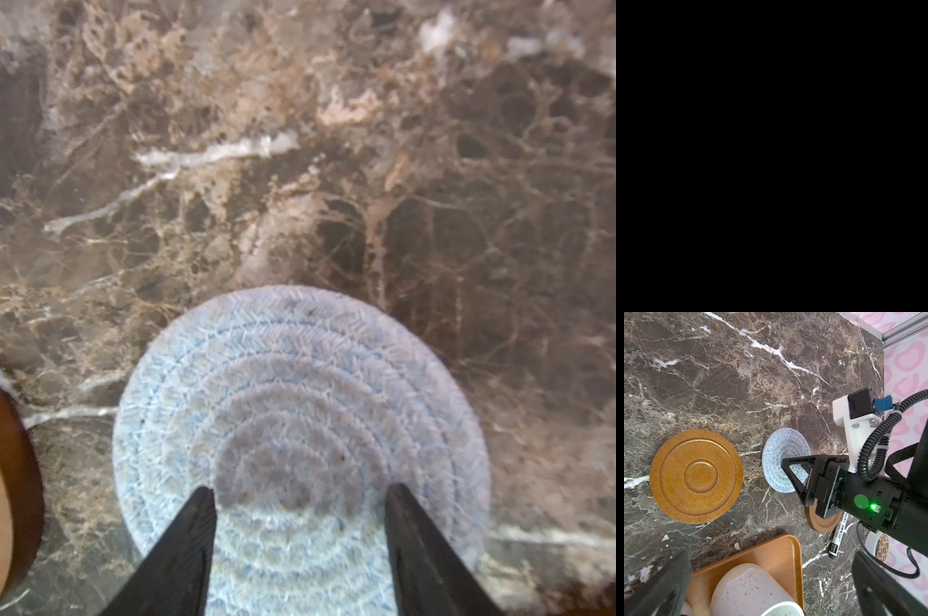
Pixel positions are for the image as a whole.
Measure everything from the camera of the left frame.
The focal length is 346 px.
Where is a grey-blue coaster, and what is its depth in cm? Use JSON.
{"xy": [301, 415], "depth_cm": 9.5}
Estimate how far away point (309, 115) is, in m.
0.091
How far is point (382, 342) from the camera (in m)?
0.091
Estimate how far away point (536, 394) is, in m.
0.091
